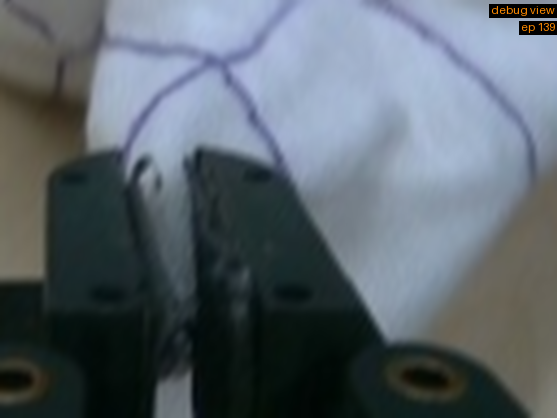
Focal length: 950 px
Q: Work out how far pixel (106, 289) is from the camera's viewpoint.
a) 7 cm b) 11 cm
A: a
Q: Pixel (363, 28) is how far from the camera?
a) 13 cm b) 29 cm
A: a
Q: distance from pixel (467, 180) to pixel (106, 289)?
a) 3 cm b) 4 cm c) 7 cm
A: c
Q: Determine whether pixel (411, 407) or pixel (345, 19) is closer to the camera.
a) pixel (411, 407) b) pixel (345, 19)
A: a
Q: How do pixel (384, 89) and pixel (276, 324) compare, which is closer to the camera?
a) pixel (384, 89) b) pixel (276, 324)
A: b
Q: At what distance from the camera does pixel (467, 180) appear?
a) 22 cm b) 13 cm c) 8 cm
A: b
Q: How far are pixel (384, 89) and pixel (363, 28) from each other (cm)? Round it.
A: 1 cm
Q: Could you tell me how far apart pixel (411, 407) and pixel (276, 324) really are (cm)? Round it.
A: 1 cm
